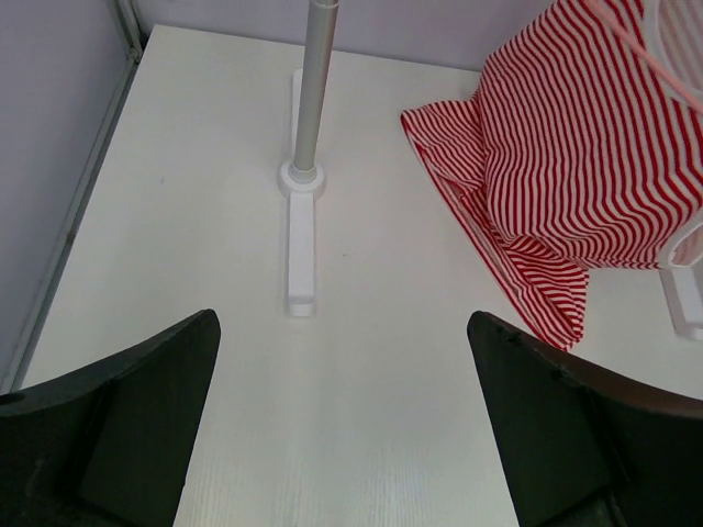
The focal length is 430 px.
Which is at less depth: pixel (445,508) or pixel (98,202)?
Pixel (445,508).
Which is at less depth: pixel (4,266) or pixel (200,320)?
Pixel (200,320).
Which is at less depth: pixel (369,489) or pixel (570,298)?
Pixel (369,489).
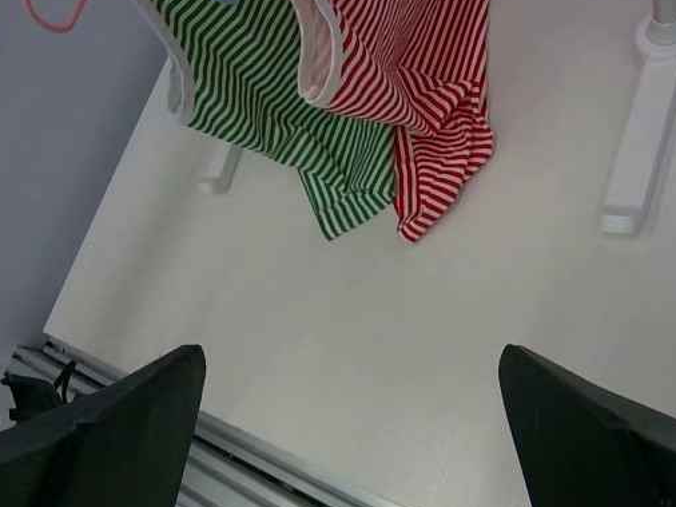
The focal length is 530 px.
Which is at less depth: pixel (441,130) or pixel (327,26)?
Pixel (327,26).
Which is at less depth: pixel (532,79) or pixel (2,130)?
Pixel (532,79).
Which is at less depth: pixel (353,54) or pixel (539,250)?
Pixel (353,54).
